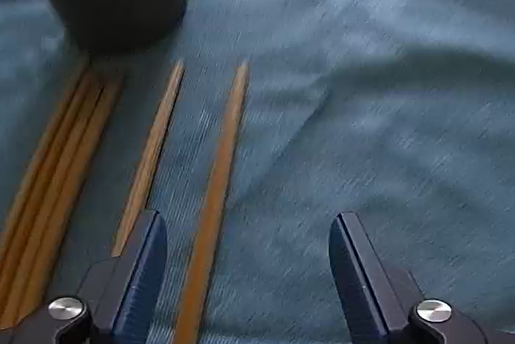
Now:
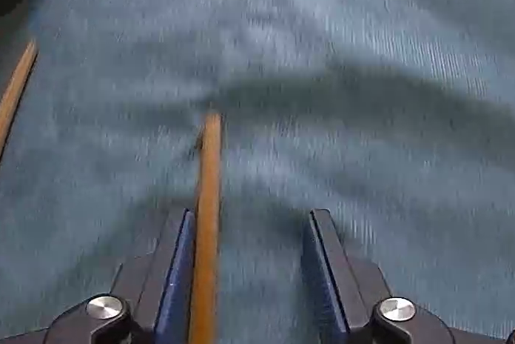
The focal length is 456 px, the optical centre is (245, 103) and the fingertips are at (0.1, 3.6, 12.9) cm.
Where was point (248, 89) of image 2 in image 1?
[347, 74]
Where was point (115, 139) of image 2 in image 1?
[256, 116]
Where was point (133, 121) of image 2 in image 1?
[268, 103]
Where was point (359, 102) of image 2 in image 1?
[428, 74]
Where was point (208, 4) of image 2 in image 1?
[309, 25]
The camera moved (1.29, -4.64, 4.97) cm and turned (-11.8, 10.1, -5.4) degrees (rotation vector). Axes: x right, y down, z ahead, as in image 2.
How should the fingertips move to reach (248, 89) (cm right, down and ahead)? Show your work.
Match in image 1: (347, 74)
Lens distortion: small
Corrected for the turn = (347, 74) rotated by (11.8, -10.1, 5.4) degrees = (274, -15)
Disparity in y = -15 - 89 = -104 px
Pixels from centre = -15 - 103 = -118 px
Depth = (focal length * move down - pixels from centre * move ahead) / disparity = (456 * (-4.64) - (-118) * 4.97) / (-104) = (-2115.84 - (-586.46)) / (-104) = -1529.38 / (-104) = 14.7 cm
Right of the camera = (x - centre x) * depth / focal length = (248 - 245) * 14.7 / 456 = 0.1 cm
Down from the camera = (y - centre y) * depth / focal length = (89 - 103) * 14.7 / 456 = -0.5 cm
Offset = (right, down, depth) - fingertips = (0.1, -0.5, 14.7) - (0.1, 3.6, 12.9) = (0.0, -4.1, 1.8) cm
Would closing now pinch that exact spot? no
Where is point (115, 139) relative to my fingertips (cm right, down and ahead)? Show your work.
Match in image 1: (256, 116)
Lens distortion: small
Corrected for the turn = (256, 116) rotated by (11.8, -10.1, 5.4) degrees = (178, 18)
Disparity in y = 18 - 139 = -121 px
Pixels from centre = 18 - 103 = -85 px
Depth = (focal length * move down - pixels from centre * move ahead) / disparity = (456 * (-4.64) - (-85) * 4.97) / (-121) = (-2115.84 - (-422.45)) / (-121) = -1693.39 / (-121) = 14.0 cm
Right of the camera = (x - centre x) * depth / focal length = (115 - 245) * 14.0 / 456 = -4.0 cm
Down from the camera = (y - centre y) * depth / focal length = (139 - 103) * 14.0 / 456 = 1.1 cm
Offset = (right, down, depth) - fingertips = (-4.0, 1.1, 14.0) - (0.1, 3.6, 12.9) = (-4.1, -2.5, 1.1) cm
Would closing now pinch that exact spot? no
